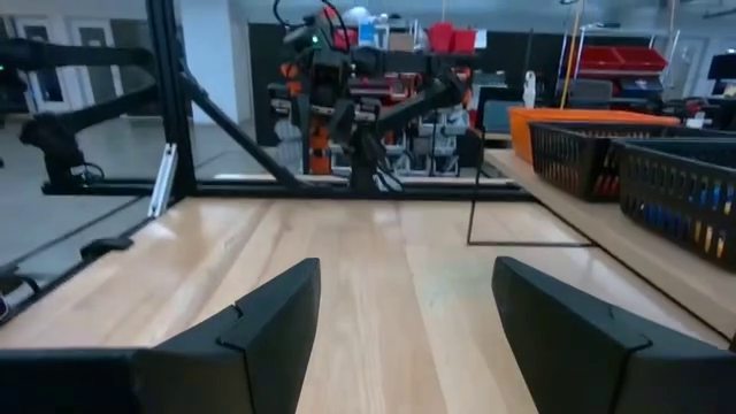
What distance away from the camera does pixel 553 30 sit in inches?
172.42

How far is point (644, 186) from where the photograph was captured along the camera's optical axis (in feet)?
0.782

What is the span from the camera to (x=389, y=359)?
13.13 inches

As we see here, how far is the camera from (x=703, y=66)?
4.209 m

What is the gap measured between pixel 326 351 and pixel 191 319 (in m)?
0.148

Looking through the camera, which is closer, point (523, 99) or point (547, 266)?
point (547, 266)

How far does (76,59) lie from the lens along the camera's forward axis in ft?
2.111

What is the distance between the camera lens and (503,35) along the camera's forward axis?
4438mm

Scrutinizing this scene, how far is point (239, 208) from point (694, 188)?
25.11 inches

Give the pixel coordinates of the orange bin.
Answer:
(551, 116)

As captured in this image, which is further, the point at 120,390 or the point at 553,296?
the point at 553,296

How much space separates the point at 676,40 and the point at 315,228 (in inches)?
212.36

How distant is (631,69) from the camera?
4093 millimetres

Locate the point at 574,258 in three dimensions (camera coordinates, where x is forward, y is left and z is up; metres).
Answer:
(0.531, -0.294, -0.069)

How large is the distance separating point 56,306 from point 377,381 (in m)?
0.351

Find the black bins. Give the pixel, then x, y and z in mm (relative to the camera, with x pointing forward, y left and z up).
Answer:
(679, 185), at (212, -178, 14)

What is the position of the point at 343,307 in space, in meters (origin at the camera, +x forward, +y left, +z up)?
(0.406, 0.028, -0.106)

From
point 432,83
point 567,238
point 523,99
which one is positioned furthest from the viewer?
point 523,99

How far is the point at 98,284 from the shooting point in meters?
0.435
